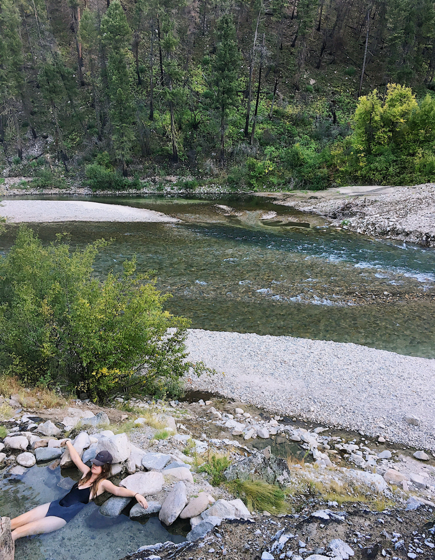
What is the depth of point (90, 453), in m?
5.465
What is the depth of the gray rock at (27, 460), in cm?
532.4
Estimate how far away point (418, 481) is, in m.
6.176
